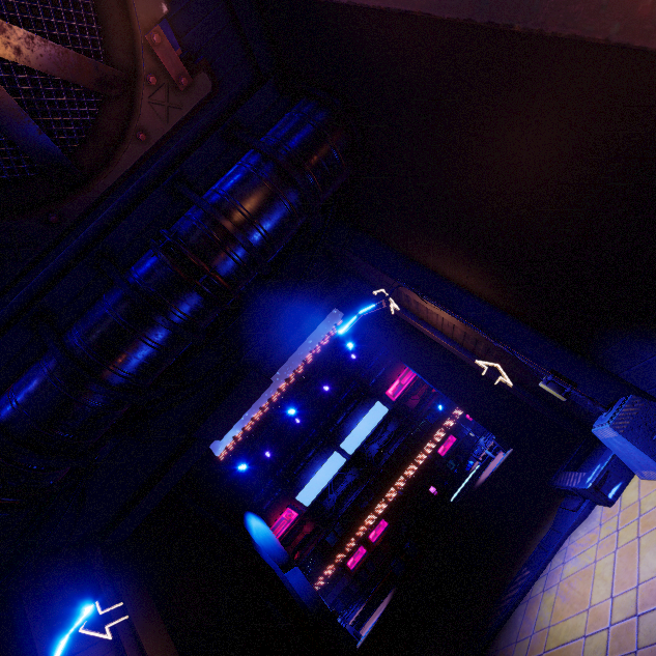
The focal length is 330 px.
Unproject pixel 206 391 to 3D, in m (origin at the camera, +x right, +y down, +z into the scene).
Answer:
(-4.03, 2.10, 11.02)

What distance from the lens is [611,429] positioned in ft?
18.0

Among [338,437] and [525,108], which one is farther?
[338,437]

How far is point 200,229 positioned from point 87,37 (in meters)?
2.70

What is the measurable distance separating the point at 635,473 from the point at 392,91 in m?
7.63

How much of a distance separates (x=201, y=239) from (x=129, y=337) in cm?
211

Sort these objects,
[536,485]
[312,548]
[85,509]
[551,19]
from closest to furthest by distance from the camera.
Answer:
[551,19], [85,509], [536,485], [312,548]

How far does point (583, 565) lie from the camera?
5.51 metres

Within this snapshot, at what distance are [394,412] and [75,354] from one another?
23844 millimetres

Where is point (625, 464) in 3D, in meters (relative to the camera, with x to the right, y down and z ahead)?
(5.55, 2.55, 6.17)

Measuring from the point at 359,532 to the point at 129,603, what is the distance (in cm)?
2969

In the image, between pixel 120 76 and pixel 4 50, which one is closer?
pixel 4 50

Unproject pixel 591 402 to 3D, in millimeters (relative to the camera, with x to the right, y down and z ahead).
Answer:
(4749, 1349, 5975)

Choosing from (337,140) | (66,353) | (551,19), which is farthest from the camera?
(337,140)

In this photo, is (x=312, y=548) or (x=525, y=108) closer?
(x=525, y=108)

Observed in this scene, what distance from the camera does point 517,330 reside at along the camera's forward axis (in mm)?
7626

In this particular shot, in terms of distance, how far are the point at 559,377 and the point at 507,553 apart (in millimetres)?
5691

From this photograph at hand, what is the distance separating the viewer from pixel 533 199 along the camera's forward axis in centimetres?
487

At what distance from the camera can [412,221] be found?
25.0ft

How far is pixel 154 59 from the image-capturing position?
444cm

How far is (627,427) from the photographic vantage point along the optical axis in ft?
17.7

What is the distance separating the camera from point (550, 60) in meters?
3.41

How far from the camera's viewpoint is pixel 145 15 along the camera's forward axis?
413cm
